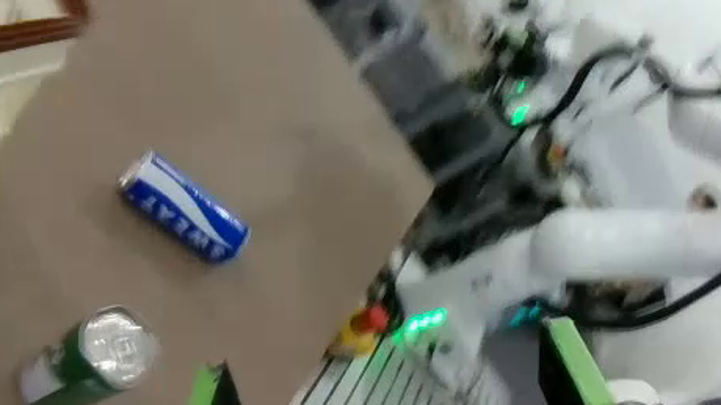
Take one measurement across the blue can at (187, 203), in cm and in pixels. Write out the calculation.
Real span ≈ 5.5 cm
Edge pixels: (168, 230), (200, 187)
Apparent span = √((200 − 168)² + (230 − 187)²) = 54 px
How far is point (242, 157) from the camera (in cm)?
77.5
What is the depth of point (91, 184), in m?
0.522
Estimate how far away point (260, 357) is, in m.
0.608
